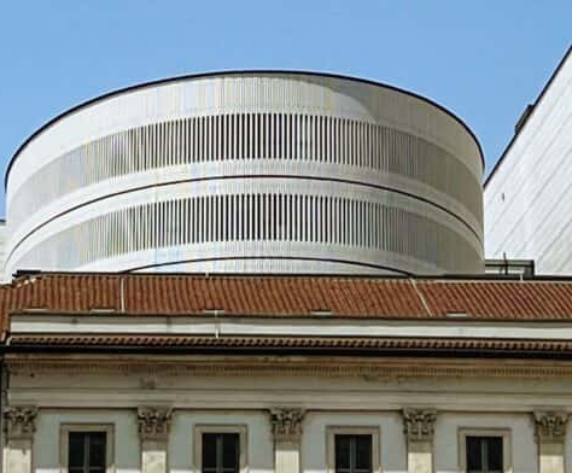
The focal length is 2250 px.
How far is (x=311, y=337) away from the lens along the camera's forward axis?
2710 inches

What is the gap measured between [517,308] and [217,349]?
36.8ft

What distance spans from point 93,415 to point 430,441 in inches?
400

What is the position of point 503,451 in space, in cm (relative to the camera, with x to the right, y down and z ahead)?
(662, 655, 6819)

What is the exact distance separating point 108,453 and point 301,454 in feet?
18.9

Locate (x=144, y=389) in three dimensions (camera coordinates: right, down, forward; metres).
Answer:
(-4.26, 4.60, 67.95)

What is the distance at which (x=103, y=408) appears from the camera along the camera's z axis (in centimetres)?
6785

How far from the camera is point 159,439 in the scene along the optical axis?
67508 millimetres

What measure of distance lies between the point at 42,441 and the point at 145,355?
397 centimetres

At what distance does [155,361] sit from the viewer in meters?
67.9

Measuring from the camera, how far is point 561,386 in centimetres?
6867

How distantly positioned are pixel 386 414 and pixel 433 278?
35.7ft

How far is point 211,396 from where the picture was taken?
6811 cm

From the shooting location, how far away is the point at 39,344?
67.6 m

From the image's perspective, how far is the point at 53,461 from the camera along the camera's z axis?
6731 cm

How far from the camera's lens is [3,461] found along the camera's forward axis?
220 ft

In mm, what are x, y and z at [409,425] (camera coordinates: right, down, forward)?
(3741, 5716, 68022)

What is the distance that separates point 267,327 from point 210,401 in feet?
9.53
